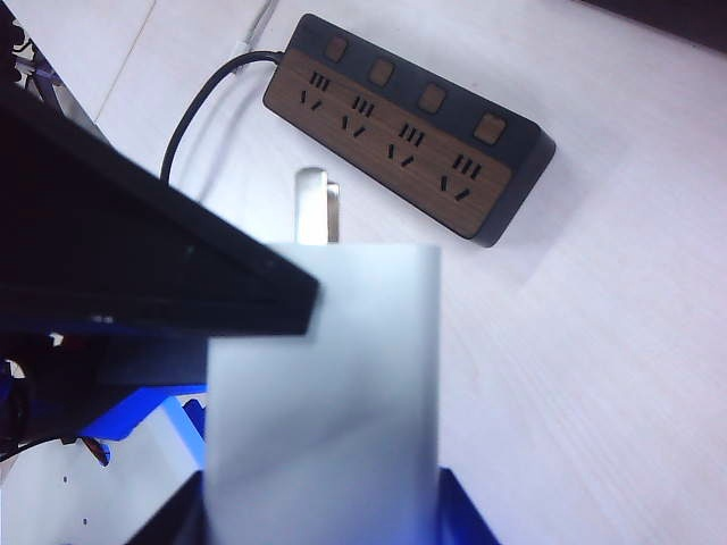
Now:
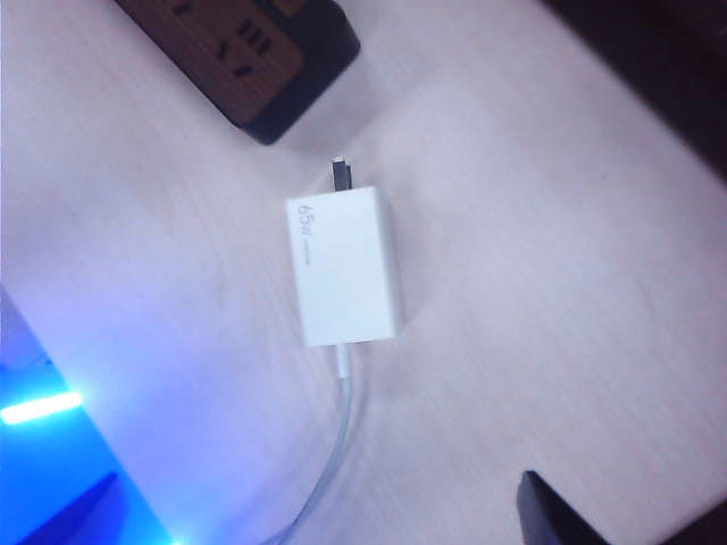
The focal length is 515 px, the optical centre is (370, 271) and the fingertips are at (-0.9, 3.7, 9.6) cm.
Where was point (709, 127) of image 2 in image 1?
out of view
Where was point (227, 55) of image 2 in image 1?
[448, 185]
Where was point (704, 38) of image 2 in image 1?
out of view
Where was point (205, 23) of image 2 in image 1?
[426, 166]
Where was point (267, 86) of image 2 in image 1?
[484, 201]
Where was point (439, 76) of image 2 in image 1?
[637, 152]
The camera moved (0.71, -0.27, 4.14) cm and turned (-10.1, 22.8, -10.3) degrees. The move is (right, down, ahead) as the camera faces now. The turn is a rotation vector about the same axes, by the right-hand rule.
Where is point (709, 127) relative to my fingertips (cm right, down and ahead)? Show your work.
Match in image 1: out of view, so can't triangulate
Depth by eye: about 21.5 cm
Right of the camera = (x - centre x) * depth / focal length = (709 - 370) * 21.5 / 515 = 14.2 cm
Down from the camera = (y - centre y) * depth / focal length = (127 - 271) * 21.5 / 515 = -6.0 cm
Offset = (right, down, depth) - fingertips = (14.2, -6.0, 21.5) - (-0.9, 3.7, 9.6) = (15.1, -9.7, 11.9) cm
Would closing now pinch that exact spot? no
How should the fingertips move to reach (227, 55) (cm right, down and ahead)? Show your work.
Match in image 1: (448, 185)
Lens distortion: small
With the camera's turn undone = (448, 185) rotated by (10.1, -22.8, 10.3) degrees = (263, 83)
Parallax in x = 263 - 227 = 36 px
Pixels from centre = 263 - 370 = -107 px
Depth = (focal length * move right - pixels from centre * move ahead) / parallax = (515 * 0.71 - (-107) * 4.14) / 36 = (365.65 - (-442.98)) / 36 = 808.63 / 36 = 22.5 cm
Right of the camera = (x - centre x) * depth / focal length = (227 - 370) * 22.5 / 515 = -6.2 cm
Down from the camera = (y - centre y) * depth / focal length = (55 - 271) * 22.5 / 515 = -9.4 cm
Offset = (right, down, depth) - fingertips = (-6.2, -9.4, 22.5) - (-0.9, 3.7, 9.6) = (-5.3, -13.1, 12.9) cm
Would closing now pinch that exact spot? no
